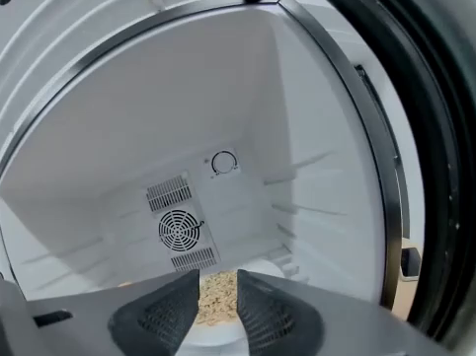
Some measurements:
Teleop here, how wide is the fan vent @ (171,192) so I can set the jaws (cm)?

The fan vent @ (171,192) is approximately 4.6 cm in width.

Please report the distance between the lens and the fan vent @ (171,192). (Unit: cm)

Along the camera's viewing axis, the fan vent @ (171,192) is 27.6 cm out.

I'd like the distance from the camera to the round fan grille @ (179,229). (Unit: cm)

The distance from the camera to the round fan grille @ (179,229) is 27.8 cm.

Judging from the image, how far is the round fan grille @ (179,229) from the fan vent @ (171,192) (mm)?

The Euclidean distance from the round fan grille @ (179,229) to the fan vent @ (171,192) measures 72 mm.

